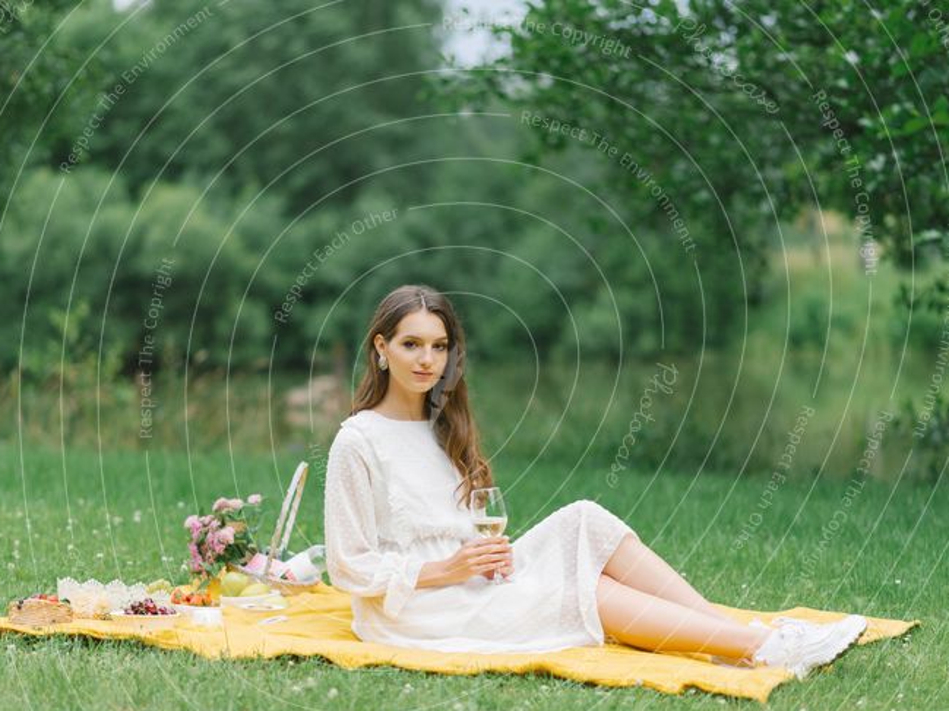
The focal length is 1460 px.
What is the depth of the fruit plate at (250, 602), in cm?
777.0
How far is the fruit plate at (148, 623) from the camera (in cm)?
683.2
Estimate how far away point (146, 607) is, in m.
6.949
